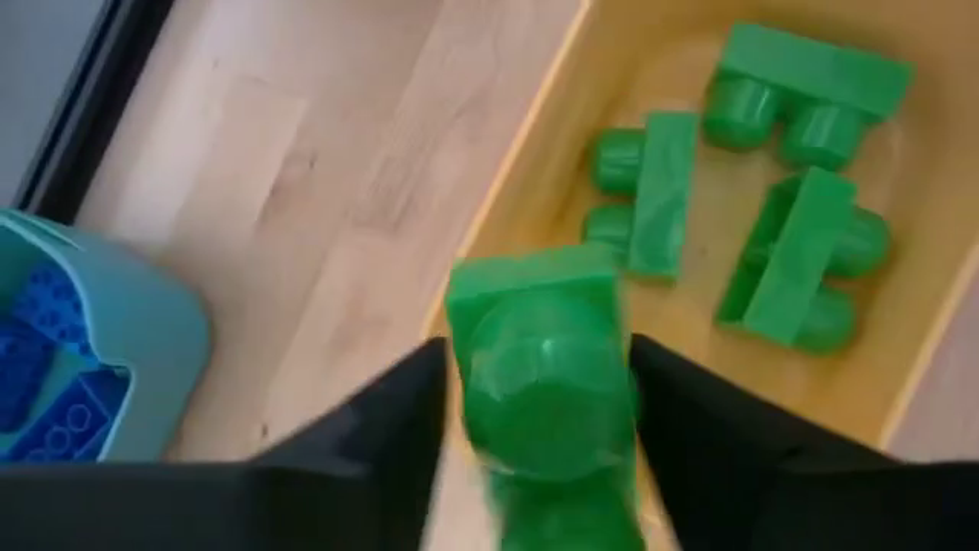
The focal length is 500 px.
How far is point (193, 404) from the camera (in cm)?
25.8
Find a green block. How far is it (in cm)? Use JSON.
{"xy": [531, 305], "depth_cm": 8.8}
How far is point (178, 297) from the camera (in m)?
0.23
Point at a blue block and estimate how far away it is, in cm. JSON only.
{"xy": [25, 345], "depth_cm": 25.5}
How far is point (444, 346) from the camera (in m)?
0.10
